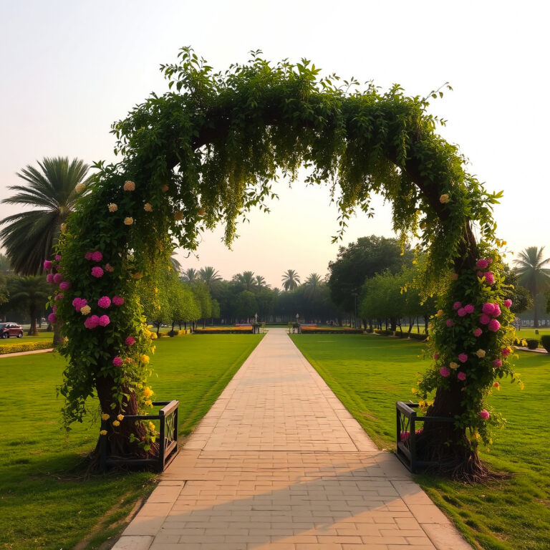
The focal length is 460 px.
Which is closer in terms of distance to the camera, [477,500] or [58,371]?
[477,500]

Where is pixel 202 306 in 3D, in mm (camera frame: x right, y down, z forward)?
(-9457, 4053, 60219)

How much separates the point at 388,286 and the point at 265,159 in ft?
121

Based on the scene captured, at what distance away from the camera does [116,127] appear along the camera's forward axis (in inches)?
245

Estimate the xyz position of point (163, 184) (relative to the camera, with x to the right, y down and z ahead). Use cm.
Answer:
(-141, -115, 588)

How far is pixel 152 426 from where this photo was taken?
5965 millimetres

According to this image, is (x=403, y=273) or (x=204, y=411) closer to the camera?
(x=204, y=411)

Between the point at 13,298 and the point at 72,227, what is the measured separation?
52777mm

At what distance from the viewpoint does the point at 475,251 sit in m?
5.98

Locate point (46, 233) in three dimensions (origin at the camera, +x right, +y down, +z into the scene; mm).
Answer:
(-12559, -2267, 25484)

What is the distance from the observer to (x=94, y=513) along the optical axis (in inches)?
179

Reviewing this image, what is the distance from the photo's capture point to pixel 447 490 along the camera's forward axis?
5.20 meters

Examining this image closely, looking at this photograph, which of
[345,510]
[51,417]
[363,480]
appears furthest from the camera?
[51,417]

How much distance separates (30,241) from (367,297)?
31.5m

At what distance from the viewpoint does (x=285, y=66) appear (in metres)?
5.97

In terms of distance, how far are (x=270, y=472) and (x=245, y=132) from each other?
4410 millimetres

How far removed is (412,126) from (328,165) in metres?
1.21

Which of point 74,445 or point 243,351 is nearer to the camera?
point 74,445

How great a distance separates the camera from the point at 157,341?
1553 inches

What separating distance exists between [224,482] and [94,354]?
2.14 meters

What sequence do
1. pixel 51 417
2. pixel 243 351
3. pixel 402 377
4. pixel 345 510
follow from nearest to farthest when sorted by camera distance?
pixel 345 510 < pixel 51 417 < pixel 402 377 < pixel 243 351

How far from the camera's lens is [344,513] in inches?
179

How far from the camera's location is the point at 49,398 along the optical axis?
38.4 ft
